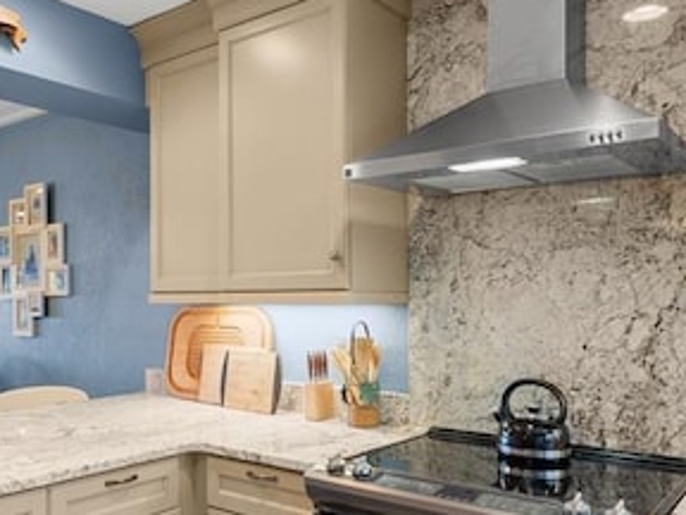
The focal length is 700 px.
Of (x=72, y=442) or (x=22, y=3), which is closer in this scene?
(x=72, y=442)

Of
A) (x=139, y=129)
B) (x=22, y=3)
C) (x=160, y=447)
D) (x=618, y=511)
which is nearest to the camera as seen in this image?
(x=618, y=511)

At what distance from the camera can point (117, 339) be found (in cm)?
354

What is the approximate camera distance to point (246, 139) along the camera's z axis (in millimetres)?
2500

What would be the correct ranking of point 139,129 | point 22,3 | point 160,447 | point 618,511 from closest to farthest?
point 618,511
point 160,447
point 22,3
point 139,129

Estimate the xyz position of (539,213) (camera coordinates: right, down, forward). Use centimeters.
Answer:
(59, -13, 227)

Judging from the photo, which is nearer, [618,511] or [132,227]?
[618,511]

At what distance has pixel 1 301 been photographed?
4.28 meters

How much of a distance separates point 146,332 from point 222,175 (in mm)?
1221

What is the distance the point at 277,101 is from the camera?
243cm

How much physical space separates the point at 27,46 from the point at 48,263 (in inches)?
70.8

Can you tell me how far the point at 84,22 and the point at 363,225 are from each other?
135cm

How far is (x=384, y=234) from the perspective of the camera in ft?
7.91

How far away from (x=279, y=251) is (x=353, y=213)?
0.30 meters

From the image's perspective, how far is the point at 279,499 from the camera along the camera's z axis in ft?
6.44

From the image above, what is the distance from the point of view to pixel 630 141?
1629 mm

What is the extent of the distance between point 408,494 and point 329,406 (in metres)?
0.95

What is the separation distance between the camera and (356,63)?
7.64ft

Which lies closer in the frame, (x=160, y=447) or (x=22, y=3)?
(x=160, y=447)

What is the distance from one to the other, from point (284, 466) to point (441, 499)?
1.78ft

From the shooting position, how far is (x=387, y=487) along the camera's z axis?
1.63 m

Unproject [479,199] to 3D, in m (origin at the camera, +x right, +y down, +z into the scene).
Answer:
(0.43, -0.18, 2.38)

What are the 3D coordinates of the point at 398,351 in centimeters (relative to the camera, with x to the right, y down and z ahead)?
(19, 34, 251)
